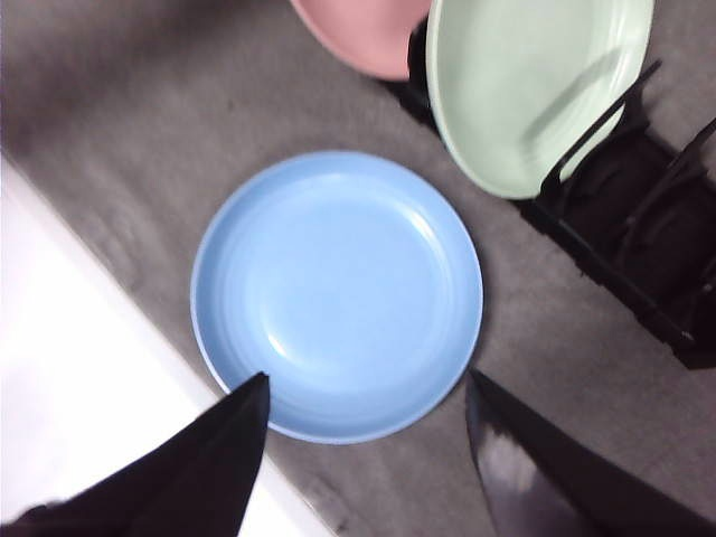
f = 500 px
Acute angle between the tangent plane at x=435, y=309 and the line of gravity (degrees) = 78 degrees
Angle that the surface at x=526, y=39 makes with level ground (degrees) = 47 degrees
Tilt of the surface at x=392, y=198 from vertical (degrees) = 57 degrees
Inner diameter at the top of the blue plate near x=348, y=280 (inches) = 7 in
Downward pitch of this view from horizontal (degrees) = 77 degrees
